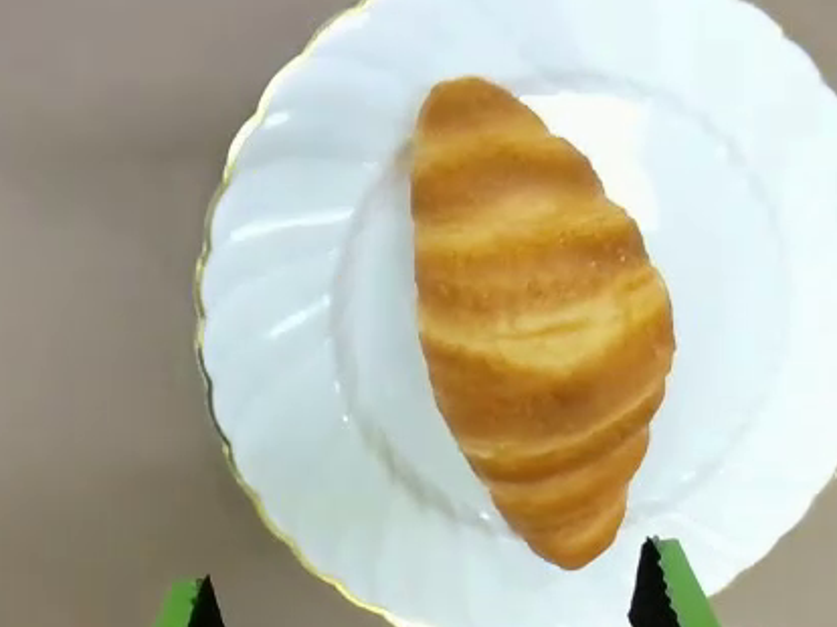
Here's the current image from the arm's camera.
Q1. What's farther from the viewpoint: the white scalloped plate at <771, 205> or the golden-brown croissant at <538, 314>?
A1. the white scalloped plate

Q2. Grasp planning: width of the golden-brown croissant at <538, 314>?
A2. 6.9 cm

